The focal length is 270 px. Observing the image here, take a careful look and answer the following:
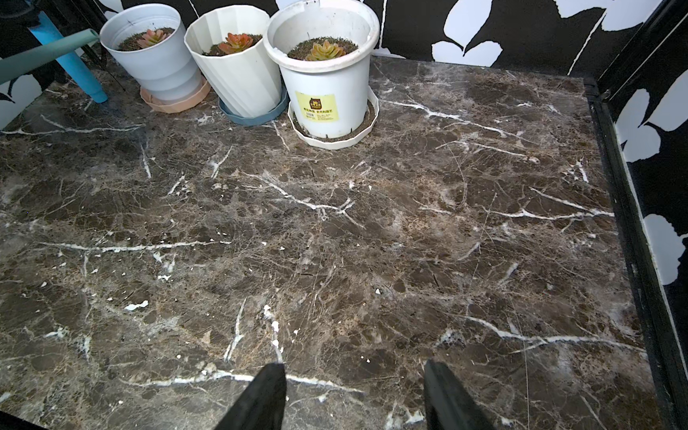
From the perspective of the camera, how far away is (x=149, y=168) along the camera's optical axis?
1.564 ft

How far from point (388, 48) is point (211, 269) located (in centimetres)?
55.5

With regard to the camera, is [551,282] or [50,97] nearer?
[551,282]

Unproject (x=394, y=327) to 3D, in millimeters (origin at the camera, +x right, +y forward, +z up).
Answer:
(64, 330, -132)

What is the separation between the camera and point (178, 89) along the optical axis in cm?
50.8

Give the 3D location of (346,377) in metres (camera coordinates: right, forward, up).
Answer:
(0.003, 0.309, -0.178)

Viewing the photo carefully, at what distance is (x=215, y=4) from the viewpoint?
62.0 centimetres

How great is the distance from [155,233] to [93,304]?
0.365ft

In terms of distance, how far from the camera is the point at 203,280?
37.4 centimetres

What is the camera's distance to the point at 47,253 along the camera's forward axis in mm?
410

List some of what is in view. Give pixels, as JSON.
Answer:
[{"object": "spout", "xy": [36, 57]}]

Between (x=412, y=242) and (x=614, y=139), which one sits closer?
(x=412, y=242)

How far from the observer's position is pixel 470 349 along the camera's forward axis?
0.31 m

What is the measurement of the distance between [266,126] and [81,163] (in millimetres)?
333

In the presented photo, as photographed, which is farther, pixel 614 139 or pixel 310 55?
pixel 614 139

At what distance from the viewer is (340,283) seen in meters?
0.36

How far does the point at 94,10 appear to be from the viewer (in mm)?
694

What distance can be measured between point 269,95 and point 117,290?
0.36 m
